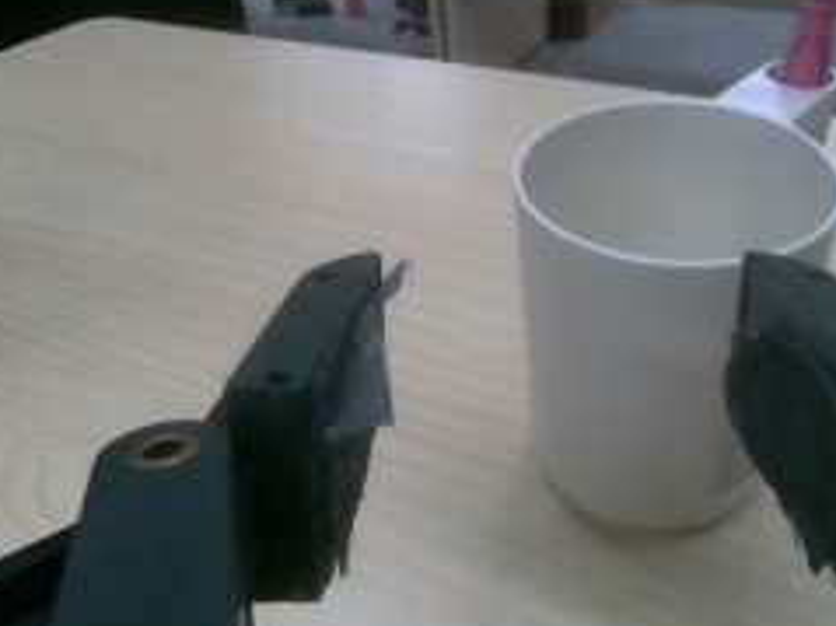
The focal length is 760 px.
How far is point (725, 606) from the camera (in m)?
0.194
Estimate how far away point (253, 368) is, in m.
0.073
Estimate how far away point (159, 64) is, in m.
0.520
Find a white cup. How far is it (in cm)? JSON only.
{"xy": [659, 183], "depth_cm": 21.4}
